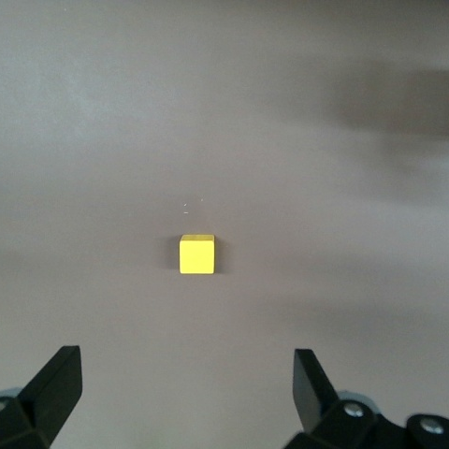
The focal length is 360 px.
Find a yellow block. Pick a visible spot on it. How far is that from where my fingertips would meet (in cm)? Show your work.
Where the fingertips would meet: at (190, 357), depth ~ 16.4 cm
Yellow block: at (196, 247), depth ~ 51.3 cm
Ahead = object depth - fingertip depth = 51.3 - 16.4 = 34.9 cm
Right of the fingertips ~ -1.4 cm
Down from the fingertips ~ -2.9 cm
Distance = sqrt(ahead**2 + right**2 + down**2) = sqrt(34.9**2 + (-1.4)**2 + (-2.9)**2) = 35.0 cm
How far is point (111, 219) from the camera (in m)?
0.57
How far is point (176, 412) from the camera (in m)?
0.62
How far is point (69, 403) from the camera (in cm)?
13.8
